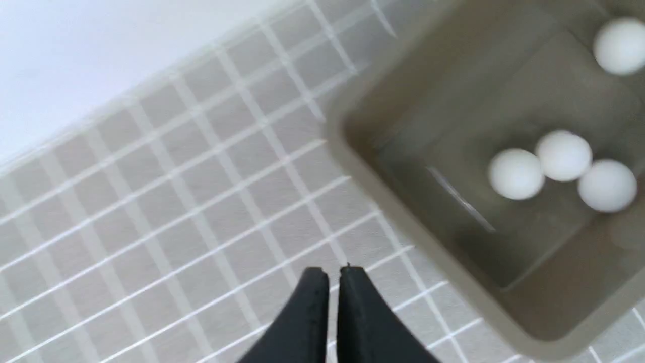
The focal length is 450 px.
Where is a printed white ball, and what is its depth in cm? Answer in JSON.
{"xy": [563, 150], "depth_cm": 35.7}
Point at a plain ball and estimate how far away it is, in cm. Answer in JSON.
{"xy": [516, 177], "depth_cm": 35.9}
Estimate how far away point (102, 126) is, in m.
0.413
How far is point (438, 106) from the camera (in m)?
0.396
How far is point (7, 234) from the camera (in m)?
0.413
